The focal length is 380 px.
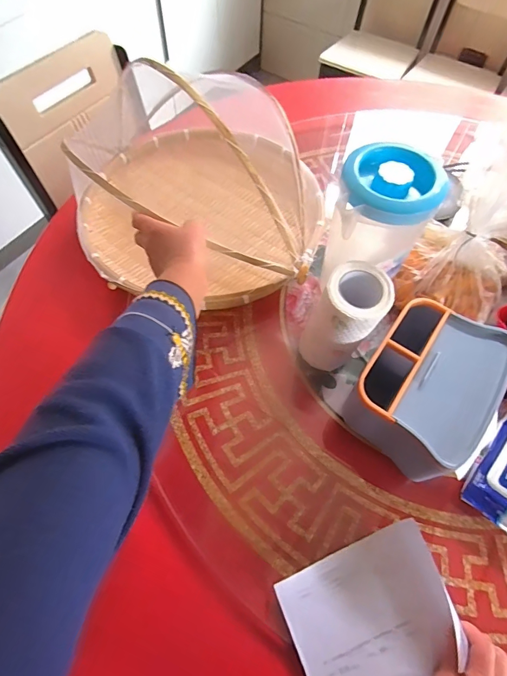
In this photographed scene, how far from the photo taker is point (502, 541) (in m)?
0.487

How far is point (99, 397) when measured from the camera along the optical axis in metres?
0.275

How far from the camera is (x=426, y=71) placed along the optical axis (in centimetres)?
176.3

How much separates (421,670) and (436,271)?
502 mm

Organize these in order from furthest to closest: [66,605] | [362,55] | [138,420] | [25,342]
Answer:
1. [362,55]
2. [25,342]
3. [138,420]
4. [66,605]

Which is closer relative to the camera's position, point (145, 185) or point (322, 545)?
point (322, 545)

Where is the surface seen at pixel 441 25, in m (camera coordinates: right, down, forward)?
(0.866, -1.443, 1.772)

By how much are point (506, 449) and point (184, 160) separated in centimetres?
75.5

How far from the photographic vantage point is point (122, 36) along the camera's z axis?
1.638m

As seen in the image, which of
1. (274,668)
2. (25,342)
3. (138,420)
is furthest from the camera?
(25,342)

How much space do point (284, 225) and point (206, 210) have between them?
0.237 meters

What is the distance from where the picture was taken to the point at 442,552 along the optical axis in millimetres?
483

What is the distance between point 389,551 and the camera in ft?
1.504

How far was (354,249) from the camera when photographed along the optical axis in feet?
1.875

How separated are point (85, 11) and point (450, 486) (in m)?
1.952

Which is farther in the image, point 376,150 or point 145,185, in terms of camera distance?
point 145,185

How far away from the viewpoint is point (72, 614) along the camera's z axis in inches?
7.03

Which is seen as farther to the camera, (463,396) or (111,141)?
(111,141)

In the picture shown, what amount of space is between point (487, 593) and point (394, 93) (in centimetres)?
104.1

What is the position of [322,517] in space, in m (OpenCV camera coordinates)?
(0.090, 0.233, 0.499)

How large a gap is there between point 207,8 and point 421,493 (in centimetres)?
239.6

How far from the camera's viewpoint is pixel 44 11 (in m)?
1.344

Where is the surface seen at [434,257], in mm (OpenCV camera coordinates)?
(278, -124, 590)
